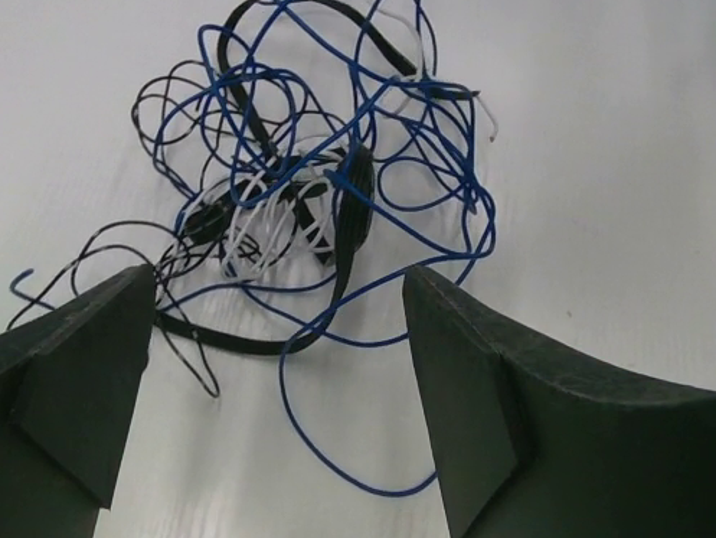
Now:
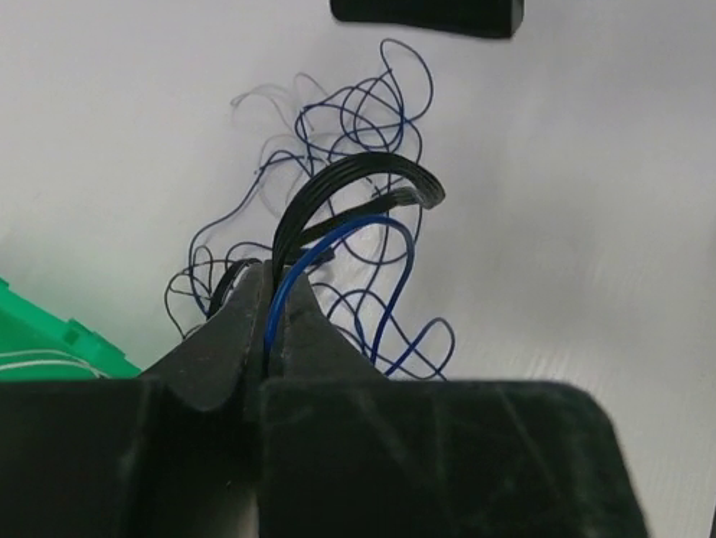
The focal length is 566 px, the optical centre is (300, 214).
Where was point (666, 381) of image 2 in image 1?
[661, 271]
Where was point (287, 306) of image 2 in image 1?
on the gripper
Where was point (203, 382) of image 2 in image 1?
on the gripper
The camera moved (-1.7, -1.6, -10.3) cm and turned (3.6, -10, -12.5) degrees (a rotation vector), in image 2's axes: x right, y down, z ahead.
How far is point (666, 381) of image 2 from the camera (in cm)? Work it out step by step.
Same point in image 1: (661, 271)
Lens distortion: small
Corrected for the turn = (661, 271) rotated by (-3.6, 10, 12.5) degrees = (795, 419)
Disparity in x = 795 - 666 = 129 px
Pixels from centre = 795 - 300 = 495 px
Depth = (focal length * move right - pixels from centre * move ahead) / disparity = (566 * (-1.7) - 495 * (-10.3)) / 129 = (-962.2 - (-5098.5)) / 129 = 4136.3 / 129 = 32.1 cm
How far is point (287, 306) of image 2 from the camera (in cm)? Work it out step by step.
Same point in image 1: it moves with the camera, so can't triangulate
Depth ~ 11.1 cm
